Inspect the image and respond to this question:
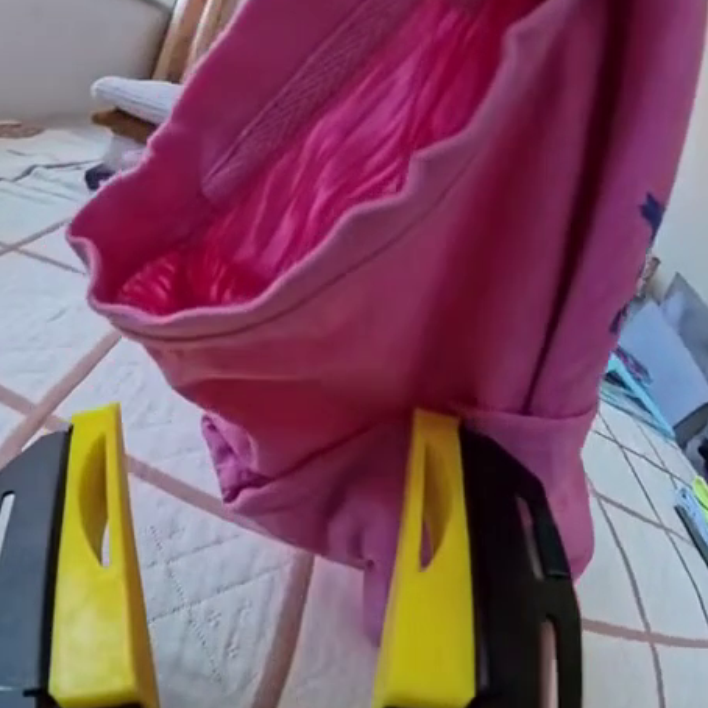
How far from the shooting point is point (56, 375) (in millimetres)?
241

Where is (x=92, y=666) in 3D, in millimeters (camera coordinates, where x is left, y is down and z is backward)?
(39, 46, -47)

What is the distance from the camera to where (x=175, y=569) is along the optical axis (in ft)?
0.590

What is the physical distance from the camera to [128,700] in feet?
0.146

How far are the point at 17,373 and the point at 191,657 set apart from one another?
8.13 inches

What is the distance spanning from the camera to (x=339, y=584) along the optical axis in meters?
0.212

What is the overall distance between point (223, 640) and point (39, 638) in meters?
0.147

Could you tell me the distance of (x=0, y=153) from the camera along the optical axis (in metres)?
0.612

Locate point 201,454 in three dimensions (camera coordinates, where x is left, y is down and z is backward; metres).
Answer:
(0.089, 0.057, -0.242)

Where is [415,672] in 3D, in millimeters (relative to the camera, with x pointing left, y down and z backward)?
(-12, 48, -56)

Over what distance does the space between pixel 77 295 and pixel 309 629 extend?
0.322m

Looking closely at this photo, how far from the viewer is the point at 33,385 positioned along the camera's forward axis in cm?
22.5

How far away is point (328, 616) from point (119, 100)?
0.643 metres

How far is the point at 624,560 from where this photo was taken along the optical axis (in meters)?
0.390

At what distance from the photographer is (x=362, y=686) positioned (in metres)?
0.179

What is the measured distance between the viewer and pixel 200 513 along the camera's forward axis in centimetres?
20.9

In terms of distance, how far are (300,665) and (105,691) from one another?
0.164 metres

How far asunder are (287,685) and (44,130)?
3.996 feet
